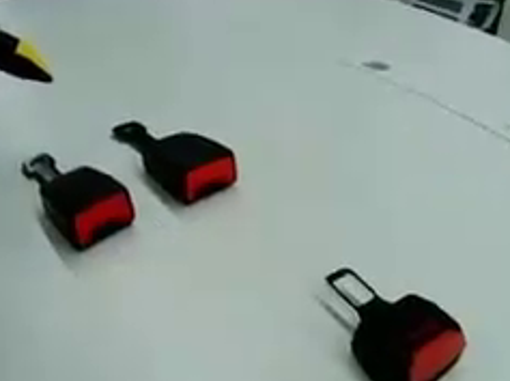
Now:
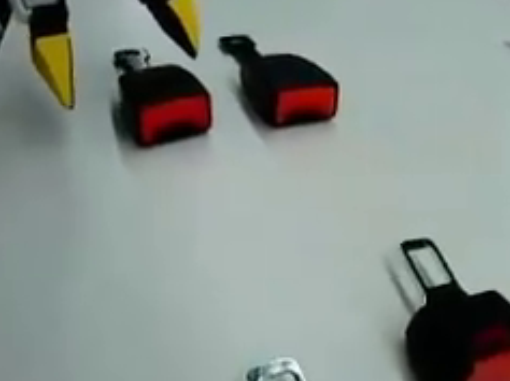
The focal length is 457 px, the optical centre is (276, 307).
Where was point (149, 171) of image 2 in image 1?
[91, 269]
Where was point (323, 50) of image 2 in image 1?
[202, 118]
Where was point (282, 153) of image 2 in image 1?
[201, 225]
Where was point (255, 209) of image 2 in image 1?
[195, 280]
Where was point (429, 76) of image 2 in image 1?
[303, 117]
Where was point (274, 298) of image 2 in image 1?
[236, 349]
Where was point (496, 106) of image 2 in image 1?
[368, 129]
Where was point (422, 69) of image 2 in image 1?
[296, 113]
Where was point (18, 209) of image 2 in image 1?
out of view
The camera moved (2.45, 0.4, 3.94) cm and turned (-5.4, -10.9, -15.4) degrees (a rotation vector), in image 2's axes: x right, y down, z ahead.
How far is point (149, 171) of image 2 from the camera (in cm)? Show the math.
Same point in image 1: (91, 269)
Lens distortion: too large to triangulate
Estimated depth ≈ 25.9 cm
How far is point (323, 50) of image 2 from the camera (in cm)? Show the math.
Same point in image 1: (202, 118)
Lens distortion: too large to triangulate
Estimated depth ≈ 38.7 cm
